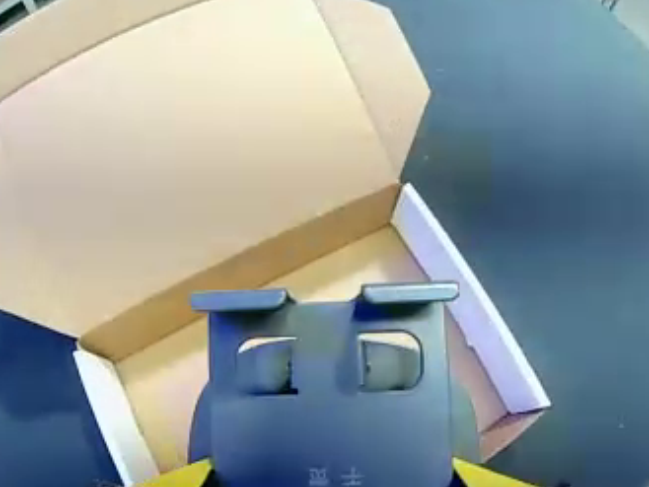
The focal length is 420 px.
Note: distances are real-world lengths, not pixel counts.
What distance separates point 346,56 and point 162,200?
0.12m

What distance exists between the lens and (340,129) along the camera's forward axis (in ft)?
0.68

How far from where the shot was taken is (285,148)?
0.20m

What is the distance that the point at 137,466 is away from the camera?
165mm

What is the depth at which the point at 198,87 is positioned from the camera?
0.622 ft

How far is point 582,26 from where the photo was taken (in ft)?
1.26

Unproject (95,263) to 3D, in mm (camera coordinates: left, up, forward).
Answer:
(109, -6, 177)

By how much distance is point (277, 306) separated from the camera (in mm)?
88

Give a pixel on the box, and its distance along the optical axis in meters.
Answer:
[178, 144], 0.187 meters

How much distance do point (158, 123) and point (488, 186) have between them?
8.16 inches

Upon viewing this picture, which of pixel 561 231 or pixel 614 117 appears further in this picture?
pixel 614 117

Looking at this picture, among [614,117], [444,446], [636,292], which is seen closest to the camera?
[444,446]

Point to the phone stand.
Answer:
[334, 442]

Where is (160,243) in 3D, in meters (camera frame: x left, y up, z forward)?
(0.077, 0.002, 0.186)

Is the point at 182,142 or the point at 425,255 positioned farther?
the point at 425,255

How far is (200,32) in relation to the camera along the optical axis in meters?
0.19

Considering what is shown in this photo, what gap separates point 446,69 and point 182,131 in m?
0.23

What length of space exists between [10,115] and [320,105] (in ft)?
0.53

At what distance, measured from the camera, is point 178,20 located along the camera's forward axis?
188 mm
